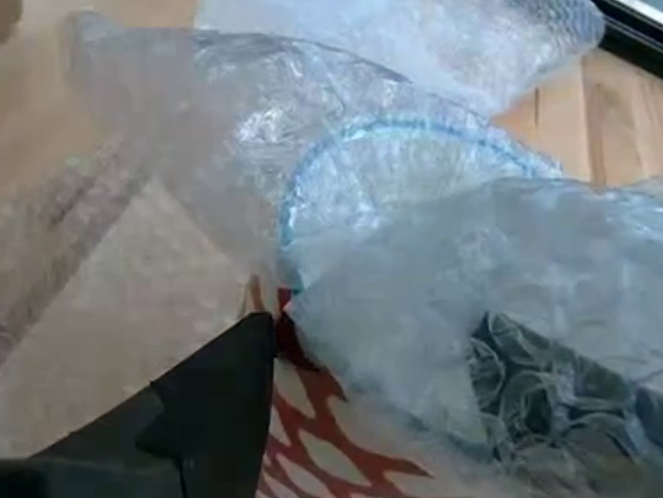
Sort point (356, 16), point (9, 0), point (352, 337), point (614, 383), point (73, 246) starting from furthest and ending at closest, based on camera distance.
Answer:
1. point (356, 16)
2. point (9, 0)
3. point (73, 246)
4. point (352, 337)
5. point (614, 383)

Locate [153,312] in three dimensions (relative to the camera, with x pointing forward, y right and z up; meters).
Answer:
(0.197, -0.061, -0.022)

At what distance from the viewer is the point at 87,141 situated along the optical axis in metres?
0.230

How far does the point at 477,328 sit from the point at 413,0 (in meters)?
0.360

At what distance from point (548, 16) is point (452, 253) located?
0.381 m

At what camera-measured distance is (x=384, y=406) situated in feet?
0.270

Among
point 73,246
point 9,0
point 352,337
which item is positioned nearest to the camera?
point 352,337

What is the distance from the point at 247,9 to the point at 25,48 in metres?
0.123

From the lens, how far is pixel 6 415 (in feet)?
0.532

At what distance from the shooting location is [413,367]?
0.268 ft

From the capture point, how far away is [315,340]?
9.0 cm

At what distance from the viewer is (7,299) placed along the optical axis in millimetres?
181

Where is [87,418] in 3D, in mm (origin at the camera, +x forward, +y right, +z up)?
(169, -72, -50)

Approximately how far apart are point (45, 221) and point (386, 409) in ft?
0.544

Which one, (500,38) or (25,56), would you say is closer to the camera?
(25,56)

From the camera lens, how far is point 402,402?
0.081 meters

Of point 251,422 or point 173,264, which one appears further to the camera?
point 173,264

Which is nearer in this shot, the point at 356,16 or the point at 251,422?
the point at 251,422

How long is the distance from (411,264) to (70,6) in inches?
10.29

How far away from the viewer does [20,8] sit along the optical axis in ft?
0.827

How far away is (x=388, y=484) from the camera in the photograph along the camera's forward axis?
0.102 m

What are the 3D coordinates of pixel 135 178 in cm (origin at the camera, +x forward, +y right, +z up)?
(22.7, -7.8, 2.8)

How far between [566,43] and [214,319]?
0.334 meters
